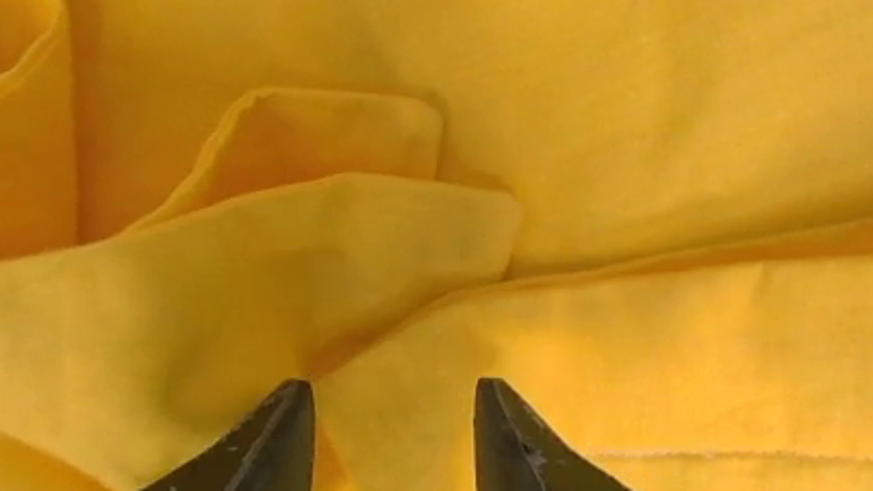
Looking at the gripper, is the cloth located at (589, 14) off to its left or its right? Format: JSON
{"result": "right"}
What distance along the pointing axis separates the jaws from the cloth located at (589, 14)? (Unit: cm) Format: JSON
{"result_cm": 5.1}
